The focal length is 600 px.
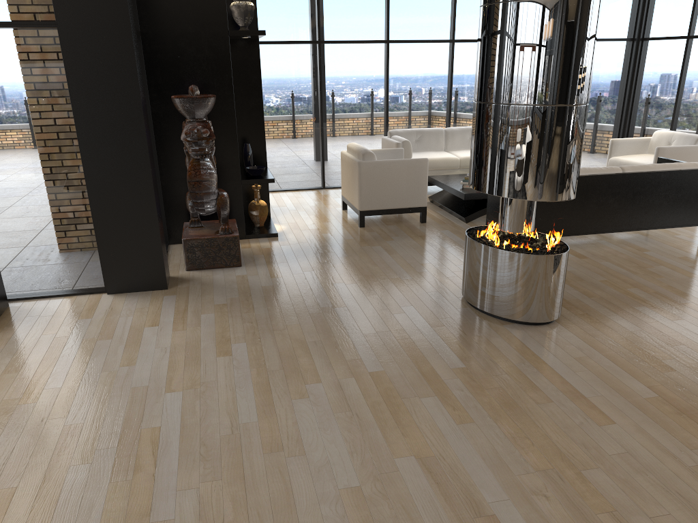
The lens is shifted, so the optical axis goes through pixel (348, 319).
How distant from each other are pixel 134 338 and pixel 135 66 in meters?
2.00

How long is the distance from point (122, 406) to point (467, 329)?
231cm

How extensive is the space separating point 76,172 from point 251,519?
11.2ft

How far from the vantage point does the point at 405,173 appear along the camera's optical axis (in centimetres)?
681

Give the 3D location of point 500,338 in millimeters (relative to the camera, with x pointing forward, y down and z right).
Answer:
(4097, 134, 1033)

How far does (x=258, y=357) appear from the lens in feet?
12.8

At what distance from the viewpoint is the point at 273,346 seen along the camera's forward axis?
4038mm

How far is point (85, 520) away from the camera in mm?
2507

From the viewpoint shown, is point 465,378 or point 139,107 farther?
point 139,107

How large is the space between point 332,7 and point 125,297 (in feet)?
18.1

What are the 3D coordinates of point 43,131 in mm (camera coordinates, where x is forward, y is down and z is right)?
(4542, -1415, -2302)

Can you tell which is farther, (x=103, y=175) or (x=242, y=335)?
(x=103, y=175)

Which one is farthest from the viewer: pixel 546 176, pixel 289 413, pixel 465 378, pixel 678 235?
pixel 678 235

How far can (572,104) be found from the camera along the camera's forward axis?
3690 mm

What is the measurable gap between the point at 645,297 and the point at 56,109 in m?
4.76

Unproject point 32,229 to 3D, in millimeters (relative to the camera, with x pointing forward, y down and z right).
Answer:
(4785, -711, -2518)

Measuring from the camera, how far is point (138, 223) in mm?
4845

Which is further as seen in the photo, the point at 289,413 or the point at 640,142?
the point at 640,142

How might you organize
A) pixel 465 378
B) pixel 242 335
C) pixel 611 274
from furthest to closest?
pixel 611 274 → pixel 242 335 → pixel 465 378

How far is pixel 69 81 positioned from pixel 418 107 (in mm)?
5778

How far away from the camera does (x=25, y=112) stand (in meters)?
4.47

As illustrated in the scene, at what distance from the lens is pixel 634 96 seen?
9.57 m

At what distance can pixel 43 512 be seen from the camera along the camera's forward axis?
256 cm
